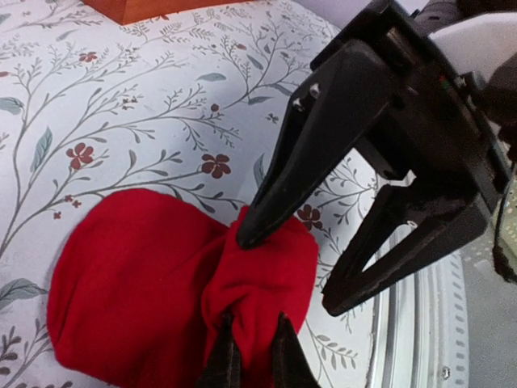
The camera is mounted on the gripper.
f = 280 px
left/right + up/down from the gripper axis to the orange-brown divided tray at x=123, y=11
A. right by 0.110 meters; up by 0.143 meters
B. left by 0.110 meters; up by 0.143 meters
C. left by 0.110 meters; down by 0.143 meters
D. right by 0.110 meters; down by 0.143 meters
B
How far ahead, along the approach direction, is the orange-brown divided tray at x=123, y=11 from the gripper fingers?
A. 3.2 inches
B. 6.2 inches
B
